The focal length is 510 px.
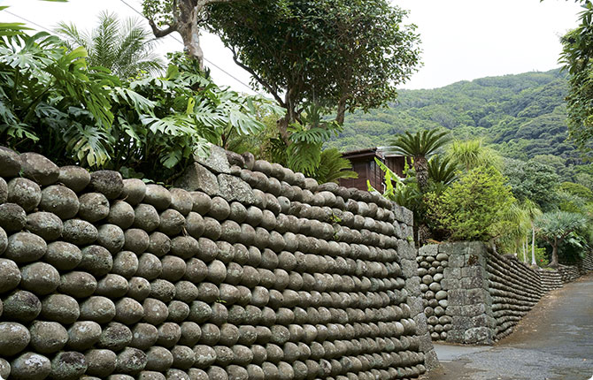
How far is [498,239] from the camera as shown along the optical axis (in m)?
14.0

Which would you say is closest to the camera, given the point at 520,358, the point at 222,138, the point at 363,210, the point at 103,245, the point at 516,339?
the point at 103,245

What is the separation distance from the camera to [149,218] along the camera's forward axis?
3.73 metres

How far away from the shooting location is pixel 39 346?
2861 millimetres

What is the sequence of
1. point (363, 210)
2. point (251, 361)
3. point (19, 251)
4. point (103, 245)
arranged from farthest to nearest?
point (363, 210) → point (251, 361) → point (103, 245) → point (19, 251)

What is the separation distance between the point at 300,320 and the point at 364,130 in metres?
29.5

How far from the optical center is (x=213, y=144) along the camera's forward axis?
184 inches

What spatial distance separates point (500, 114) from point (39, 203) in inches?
1972

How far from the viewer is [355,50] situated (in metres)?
13.0

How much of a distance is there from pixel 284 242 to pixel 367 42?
9055 millimetres

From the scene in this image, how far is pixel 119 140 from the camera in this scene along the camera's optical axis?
13.4 ft

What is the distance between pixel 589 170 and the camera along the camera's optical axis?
124ft

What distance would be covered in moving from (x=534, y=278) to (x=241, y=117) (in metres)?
18.0

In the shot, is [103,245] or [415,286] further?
[415,286]

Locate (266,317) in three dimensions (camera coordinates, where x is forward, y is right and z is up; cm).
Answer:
(470, -27, -119)

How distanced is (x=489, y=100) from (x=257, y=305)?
52387mm

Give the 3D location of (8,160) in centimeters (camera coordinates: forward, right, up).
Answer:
(284, -162, 17)

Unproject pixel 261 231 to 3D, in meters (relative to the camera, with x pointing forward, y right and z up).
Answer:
(4.91, -0.34, -0.41)

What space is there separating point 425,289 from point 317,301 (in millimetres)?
6803

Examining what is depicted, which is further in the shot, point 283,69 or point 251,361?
point 283,69

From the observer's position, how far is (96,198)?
3.34 m

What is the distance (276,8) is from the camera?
476 inches

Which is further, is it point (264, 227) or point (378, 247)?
point (378, 247)
